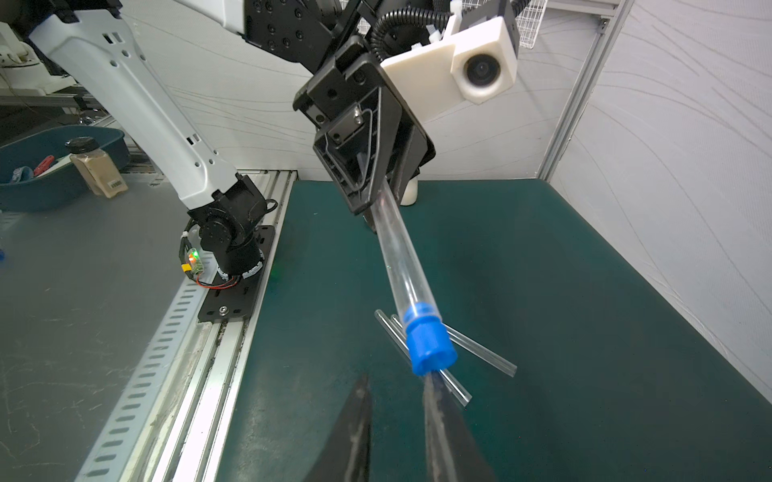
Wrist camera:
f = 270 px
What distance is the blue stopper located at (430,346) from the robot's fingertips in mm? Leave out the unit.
20
